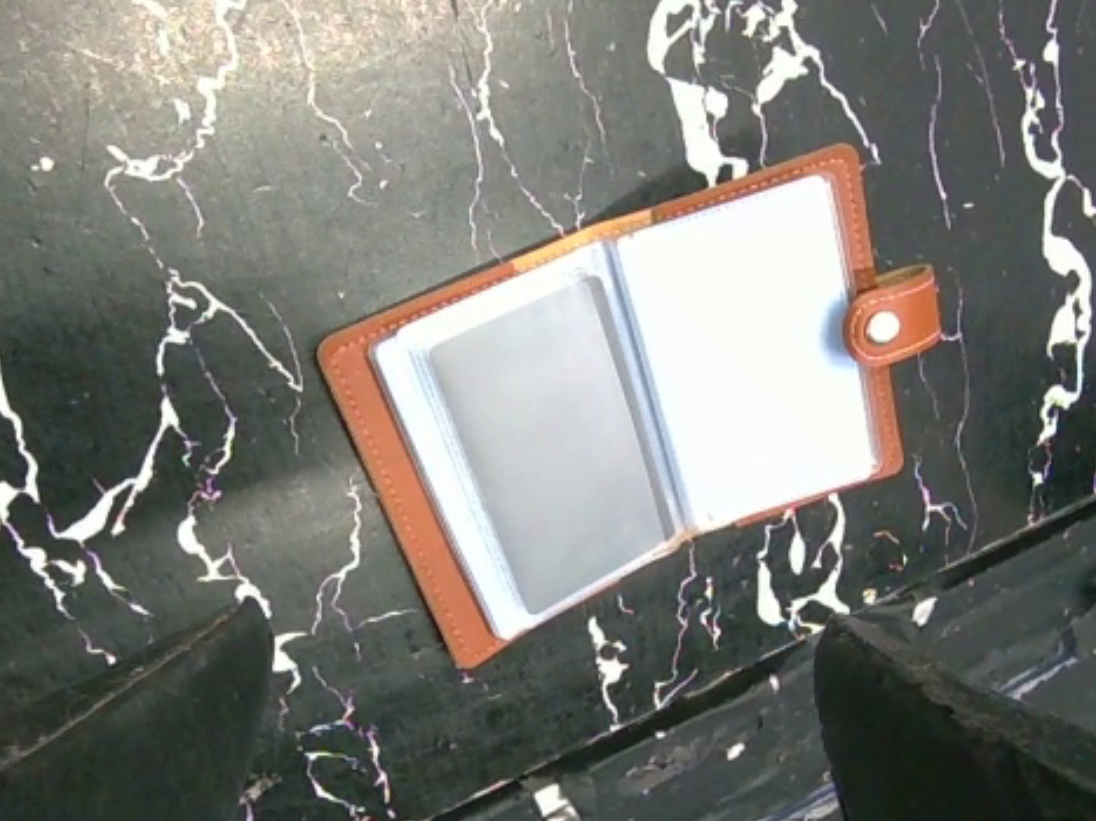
true width of the grey credit card: 2.0 inches.
